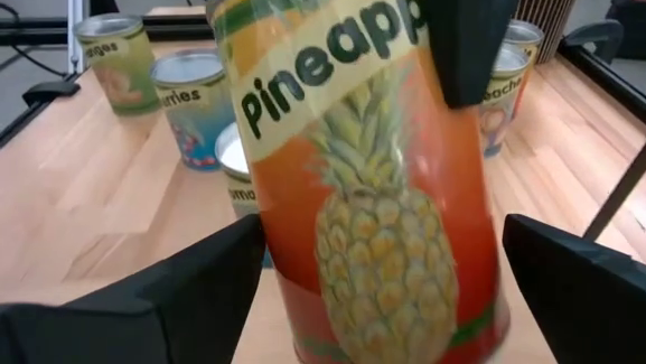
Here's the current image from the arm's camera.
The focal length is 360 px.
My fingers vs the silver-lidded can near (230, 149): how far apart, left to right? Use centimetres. left by 9.1
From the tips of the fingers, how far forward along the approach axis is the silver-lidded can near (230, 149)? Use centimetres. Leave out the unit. 12.4
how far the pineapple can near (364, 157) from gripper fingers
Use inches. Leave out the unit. 1.5
